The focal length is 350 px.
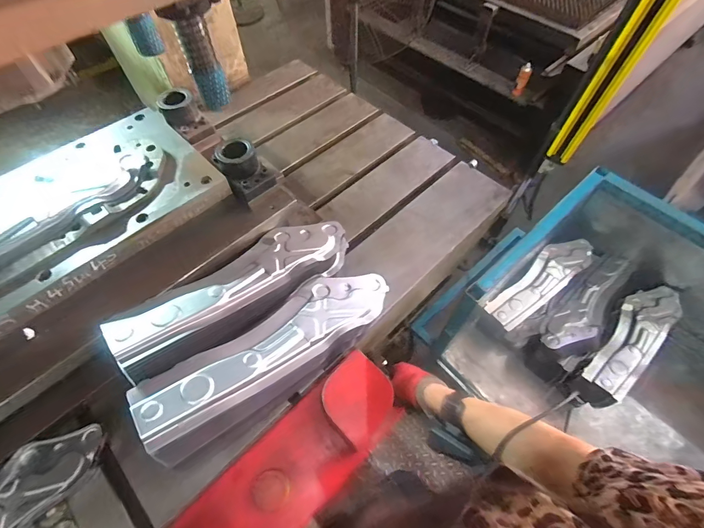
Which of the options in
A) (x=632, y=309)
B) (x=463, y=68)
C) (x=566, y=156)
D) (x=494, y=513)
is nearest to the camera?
(x=494, y=513)

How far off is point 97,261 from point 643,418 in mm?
1427

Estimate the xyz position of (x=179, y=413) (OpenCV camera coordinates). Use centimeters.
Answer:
(-23.4, 20.2, 47.3)

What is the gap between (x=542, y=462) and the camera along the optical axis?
0.422 meters

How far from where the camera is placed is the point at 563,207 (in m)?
1.028

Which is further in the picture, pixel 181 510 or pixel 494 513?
pixel 181 510

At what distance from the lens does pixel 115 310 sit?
656 millimetres

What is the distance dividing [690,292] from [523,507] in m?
1.233

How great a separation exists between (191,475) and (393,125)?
0.978m

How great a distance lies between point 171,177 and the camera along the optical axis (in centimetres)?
62.9

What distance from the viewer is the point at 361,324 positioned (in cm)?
61.7

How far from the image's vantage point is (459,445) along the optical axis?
515mm

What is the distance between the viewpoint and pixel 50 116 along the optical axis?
1.437m

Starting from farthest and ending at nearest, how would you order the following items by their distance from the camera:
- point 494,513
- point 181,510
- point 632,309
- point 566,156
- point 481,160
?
point 481,160, point 632,309, point 566,156, point 181,510, point 494,513

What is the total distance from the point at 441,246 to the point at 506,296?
1.289 feet

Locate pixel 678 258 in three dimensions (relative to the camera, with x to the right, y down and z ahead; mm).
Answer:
(968, -15, 1037)

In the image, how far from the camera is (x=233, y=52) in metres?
1.085

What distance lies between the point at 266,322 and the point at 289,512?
0.333 metres

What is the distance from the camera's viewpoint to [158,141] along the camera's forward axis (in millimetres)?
674

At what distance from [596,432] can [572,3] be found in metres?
2.276

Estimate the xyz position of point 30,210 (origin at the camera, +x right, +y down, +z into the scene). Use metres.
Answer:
(-0.525, -0.088, 0.572)

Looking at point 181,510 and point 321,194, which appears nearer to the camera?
point 181,510

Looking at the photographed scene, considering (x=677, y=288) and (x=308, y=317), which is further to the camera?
(x=677, y=288)
